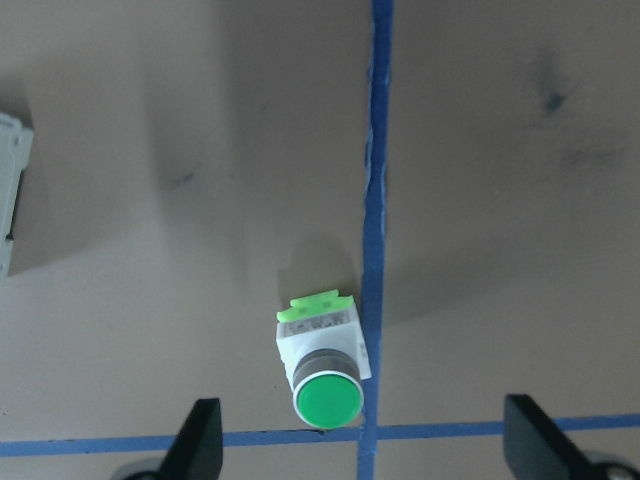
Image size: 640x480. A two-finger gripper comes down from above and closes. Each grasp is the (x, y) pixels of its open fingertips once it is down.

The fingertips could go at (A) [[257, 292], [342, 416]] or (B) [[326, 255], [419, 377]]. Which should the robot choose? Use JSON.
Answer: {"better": "A", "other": "slips"}

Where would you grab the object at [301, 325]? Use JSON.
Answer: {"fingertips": [[263, 366], [387, 334]]}

